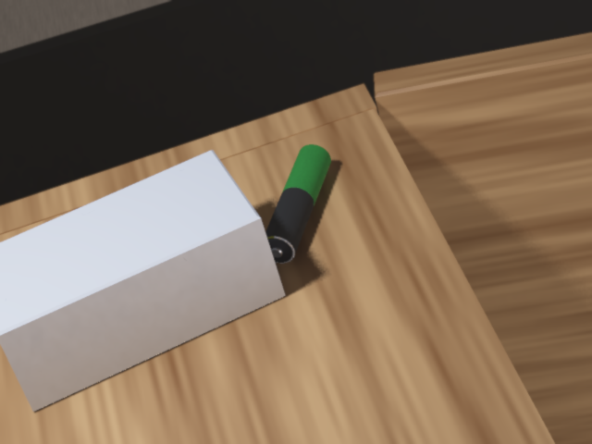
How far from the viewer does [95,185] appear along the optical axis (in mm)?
507

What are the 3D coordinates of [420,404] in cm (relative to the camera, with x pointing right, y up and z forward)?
(3.2, -4.7, 39.9)

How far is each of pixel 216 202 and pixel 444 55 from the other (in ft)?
3.585

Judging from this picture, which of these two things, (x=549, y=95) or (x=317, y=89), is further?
(x=317, y=89)

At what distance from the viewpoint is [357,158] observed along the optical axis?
48.6cm

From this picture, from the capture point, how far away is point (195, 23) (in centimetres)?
142.9

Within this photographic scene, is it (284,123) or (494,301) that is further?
(494,301)

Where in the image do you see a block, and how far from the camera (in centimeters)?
(130, 277), 41.8 centimeters

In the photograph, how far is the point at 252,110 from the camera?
1.498 meters

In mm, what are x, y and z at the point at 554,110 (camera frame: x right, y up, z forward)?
(86, 37, 514)

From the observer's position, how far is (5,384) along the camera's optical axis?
0.442 meters

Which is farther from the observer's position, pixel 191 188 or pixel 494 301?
pixel 494 301

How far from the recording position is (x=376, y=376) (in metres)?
0.410

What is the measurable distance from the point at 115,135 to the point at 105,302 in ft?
3.534

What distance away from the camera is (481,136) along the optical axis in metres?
0.521

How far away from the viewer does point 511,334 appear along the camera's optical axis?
1.898 feet

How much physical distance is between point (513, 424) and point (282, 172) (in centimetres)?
13.6

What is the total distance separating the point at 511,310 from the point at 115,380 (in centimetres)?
19.0
